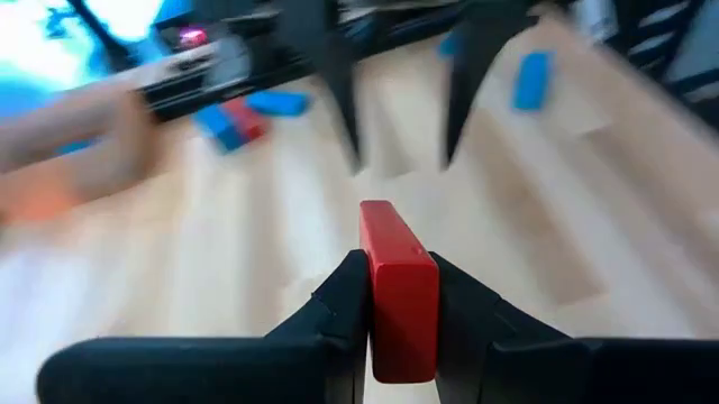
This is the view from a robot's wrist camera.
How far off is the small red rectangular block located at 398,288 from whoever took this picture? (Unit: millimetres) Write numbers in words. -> seventy-nine millimetres
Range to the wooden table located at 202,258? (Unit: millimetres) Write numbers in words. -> three hundred thirty-one millimetres
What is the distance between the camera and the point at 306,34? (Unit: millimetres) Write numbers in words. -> one hundred sixty millimetres
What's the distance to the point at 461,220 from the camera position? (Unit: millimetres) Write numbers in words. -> two hundred ninety-four millimetres
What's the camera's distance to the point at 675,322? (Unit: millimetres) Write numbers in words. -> two hundred seventeen millimetres
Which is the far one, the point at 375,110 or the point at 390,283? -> the point at 375,110
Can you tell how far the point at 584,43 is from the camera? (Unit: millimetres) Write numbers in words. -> three hundred ninety millimetres
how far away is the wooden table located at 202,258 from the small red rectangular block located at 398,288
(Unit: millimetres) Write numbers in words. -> two hundred ninety-seven millimetres
